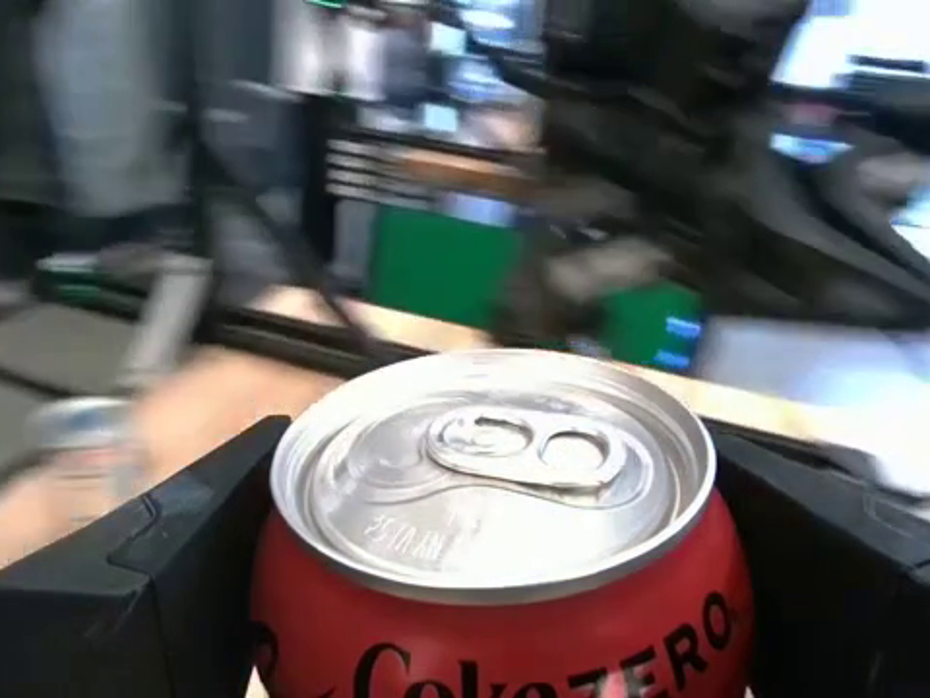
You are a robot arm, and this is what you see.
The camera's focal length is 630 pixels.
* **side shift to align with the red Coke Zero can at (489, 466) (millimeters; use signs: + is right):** -4
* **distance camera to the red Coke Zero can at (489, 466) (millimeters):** 79
